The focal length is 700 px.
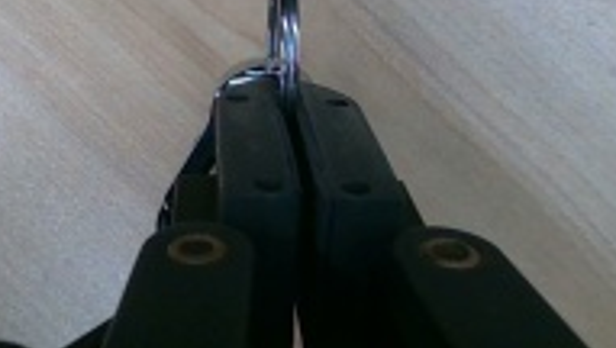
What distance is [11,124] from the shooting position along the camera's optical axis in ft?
0.451

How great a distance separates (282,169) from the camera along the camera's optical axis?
0.274ft

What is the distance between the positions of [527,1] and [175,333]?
0.355 ft

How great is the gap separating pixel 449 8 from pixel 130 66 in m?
0.065

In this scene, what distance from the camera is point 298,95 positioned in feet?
0.343

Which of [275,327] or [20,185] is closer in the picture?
[275,327]

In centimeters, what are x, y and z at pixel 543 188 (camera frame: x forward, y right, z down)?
(14.4, 4.5, 0.2)

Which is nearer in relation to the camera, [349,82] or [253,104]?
[253,104]

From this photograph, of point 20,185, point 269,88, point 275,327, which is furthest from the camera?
point 20,185

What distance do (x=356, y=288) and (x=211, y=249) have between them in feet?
0.057

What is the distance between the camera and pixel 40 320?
14.0 centimetres

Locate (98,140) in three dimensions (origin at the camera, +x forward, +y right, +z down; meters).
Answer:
(0.139, -0.043, -0.007)

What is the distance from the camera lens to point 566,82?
0.143 m

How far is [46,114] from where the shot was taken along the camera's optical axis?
0.138 m

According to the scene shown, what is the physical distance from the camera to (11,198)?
138 millimetres

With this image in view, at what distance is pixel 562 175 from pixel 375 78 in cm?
4.1

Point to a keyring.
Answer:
(285,27)

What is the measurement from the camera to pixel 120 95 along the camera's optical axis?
138 millimetres
